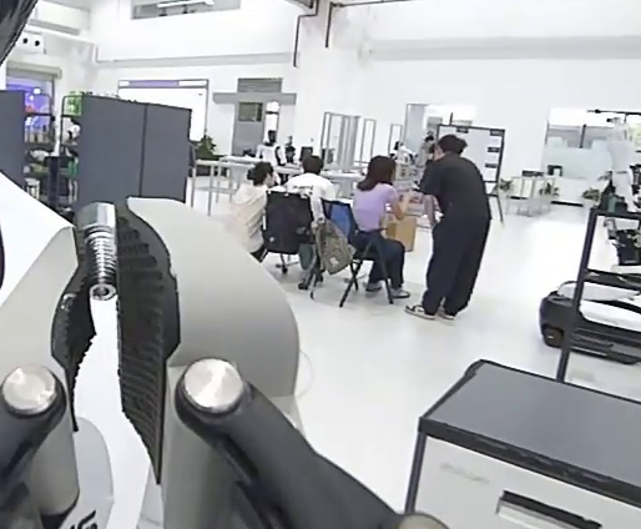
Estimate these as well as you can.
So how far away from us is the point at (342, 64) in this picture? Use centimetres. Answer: ~745 cm.
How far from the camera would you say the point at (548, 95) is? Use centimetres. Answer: ~690 cm.
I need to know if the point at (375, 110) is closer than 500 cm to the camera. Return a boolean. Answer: False
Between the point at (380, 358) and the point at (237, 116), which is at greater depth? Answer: The point at (237, 116).
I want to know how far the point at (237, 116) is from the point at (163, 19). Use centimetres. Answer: ~139 cm.
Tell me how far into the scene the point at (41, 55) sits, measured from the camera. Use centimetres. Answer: ~579 cm.
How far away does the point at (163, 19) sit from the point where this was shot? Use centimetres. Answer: ~652 cm.
